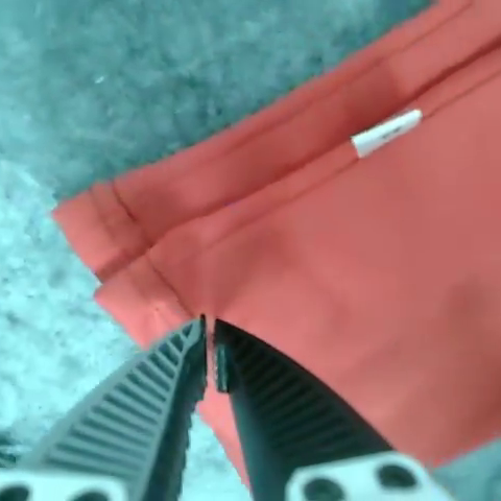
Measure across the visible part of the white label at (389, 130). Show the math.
True size: about 2.1 cm
Edge pixels: (354, 148), (422, 115)
Size in the image = sqrt((422 - 354)^2 + (148 - 115)^2) = 76 px
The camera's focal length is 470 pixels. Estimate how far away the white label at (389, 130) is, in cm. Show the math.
Distance from the camera = focal length * true size / size in the image = 470 * 2.1 / 76 = 13.0 cm
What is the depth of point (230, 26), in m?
0.13
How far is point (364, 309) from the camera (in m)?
0.16
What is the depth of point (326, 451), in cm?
8.5
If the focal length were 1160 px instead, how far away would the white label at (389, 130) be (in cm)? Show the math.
Distance from the camera = focal length * true size / size in the image = 1160 * 2.1 / 76 = 32.1 cm
